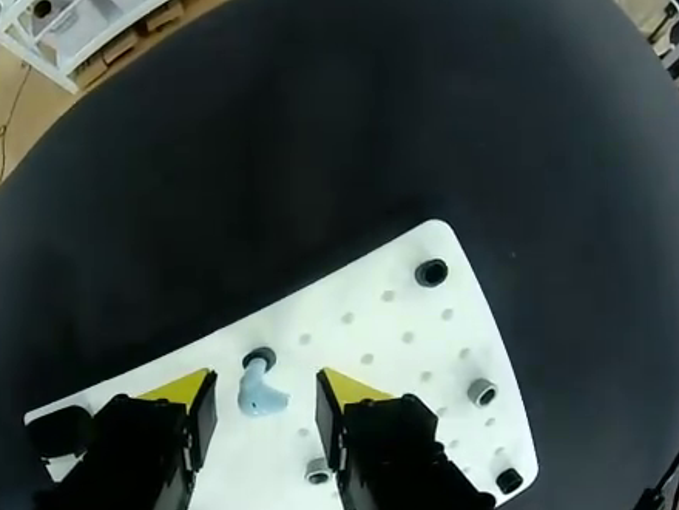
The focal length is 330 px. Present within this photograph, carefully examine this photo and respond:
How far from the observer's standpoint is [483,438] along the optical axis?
0.428 feet

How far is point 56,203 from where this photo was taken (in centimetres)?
15.2

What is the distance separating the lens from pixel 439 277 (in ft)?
0.44

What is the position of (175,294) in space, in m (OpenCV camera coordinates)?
(-0.080, 0.020, 0.145)

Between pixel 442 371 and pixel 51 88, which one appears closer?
pixel 442 371

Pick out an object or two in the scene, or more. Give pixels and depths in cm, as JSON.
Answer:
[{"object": "dark peg", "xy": [260, 353], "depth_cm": 13.2}, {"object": "light-blue earbud", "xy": [260, 393], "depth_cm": 10.5}]

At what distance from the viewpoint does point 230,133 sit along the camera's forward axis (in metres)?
0.15

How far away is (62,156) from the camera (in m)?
0.16

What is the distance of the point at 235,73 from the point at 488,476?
0.850 ft

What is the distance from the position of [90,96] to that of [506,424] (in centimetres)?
32.7

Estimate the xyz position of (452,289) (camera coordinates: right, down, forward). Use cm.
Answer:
(5.1, 1.5, 13.9)

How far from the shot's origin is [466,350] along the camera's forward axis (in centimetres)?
13.6

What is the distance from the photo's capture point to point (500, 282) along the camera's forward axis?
0.14 meters

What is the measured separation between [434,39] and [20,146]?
74.26 inches

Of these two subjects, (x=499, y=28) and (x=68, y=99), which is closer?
(x=499, y=28)

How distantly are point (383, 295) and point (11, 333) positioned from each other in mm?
255

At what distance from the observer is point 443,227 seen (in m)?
0.14
